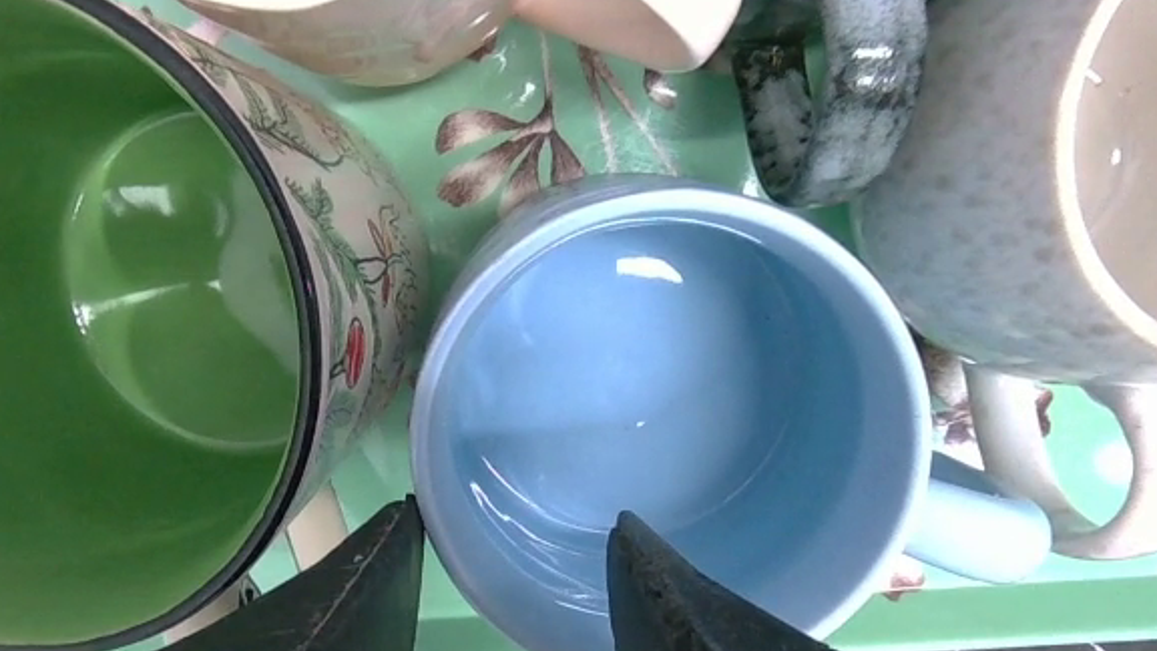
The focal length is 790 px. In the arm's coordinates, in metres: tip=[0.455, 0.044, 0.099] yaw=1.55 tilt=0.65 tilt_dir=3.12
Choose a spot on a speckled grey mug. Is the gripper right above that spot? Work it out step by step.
Speckled grey mug: at (1019, 159)
Where the gripper would land: (515, 462)
Error right in the image ≈ 0.085 m
Error up in the image ≈ 0.066 m
Image right, in the arm's axes = (cos(yaw), sin(yaw)) = (cos(1.55), sin(1.55)) = (0.021, 1.000)
Image up, in the arm's axes = (-sin(yaw), cos(yaw)) = (-1.000, 0.021)
Move = error right × image right + error up × image up = 0.085 × (0.021, 1.000) + 0.066 × (-1.000, 0.021) = (-0.064, 0.086) m
New position = tip + move = (0.455, 0.044) + (-0.064, 0.086) = (0.391, 0.130) m
Distance to move = √((-0.064)² + 0.086²) = 0.107 m
Lined up (within 0.02 m)? 0.107 ≥ 0.02, so no
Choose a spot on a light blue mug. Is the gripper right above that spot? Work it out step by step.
Light blue mug: at (677, 400)
Where the gripper would land: (515, 462)
Error right in the image ≈ 0.040 m
Error up in the image ≈ 0.015 m
Image right, in the arm's axes = (cos(yaw), sin(yaw)) = (cos(1.55), sin(1.55)) = (0.021, 1.000)
Image up, in the arm's axes = (-sin(yaw), cos(yaw)) = (-1.000, 0.021)
Move = error right × image right + error up × image up = 0.040 × (0.021, 1.000) + 0.015 × (-1.000, 0.021) = (-0.014, 0.040) m
New position = tip + move = (0.455, 0.044) + (-0.014, 0.040) = (0.441, 0.084) m
Distance to move = √((-0.014)² + 0.040²) = 0.042 m
Lined up (within 0.02 m)? 0.042 ≥ 0.02, so no
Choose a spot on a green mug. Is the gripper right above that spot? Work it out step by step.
Green mug: at (115, 280)
Where the gripper would land: (515, 462)
Error right in the image ≈ -0.107 m
Error up in the image ≈ 0.043 m
Image right, in the arm's axes = (cos(yaw), sin(yaw)) = (cos(1.55), sin(1.55)) = (0.021, 1.000)
Image up, in the arm's axes = (-sin(yaw), cos(yaw)) = (-1.000, 0.021)
Move = error right × image right + error up × image up = -0.107 × (0.021, 1.000) + 0.043 × (-1.000, 0.021) = (-0.045, -0.106) m
New position = tip + move = (0.455, 0.044) + (-0.045, -0.106) = (0.410, -0.062) m
Distance to move = √((-0.045)² + (-0.106)²) = 0.115 m
Lined up (within 0.02 m)? 0.115 ≥ 0.02, so no
